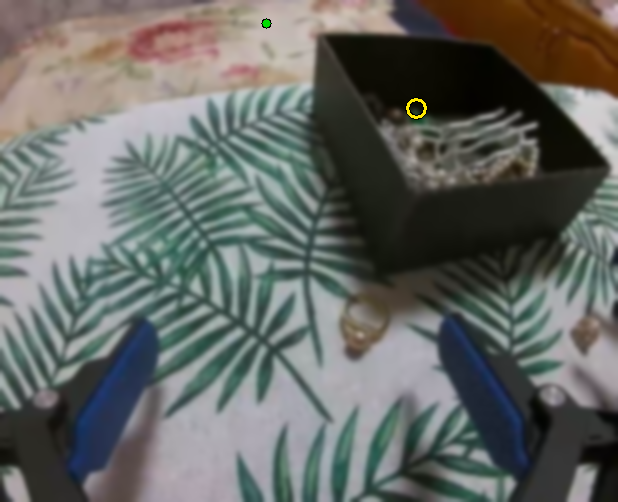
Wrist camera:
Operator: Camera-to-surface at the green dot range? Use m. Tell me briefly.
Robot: Looks like 0.961 metres.
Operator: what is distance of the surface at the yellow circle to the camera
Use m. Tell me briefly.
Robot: Looks like 0.232 metres.
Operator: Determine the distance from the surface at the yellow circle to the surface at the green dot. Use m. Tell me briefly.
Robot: Looks like 0.952 metres.
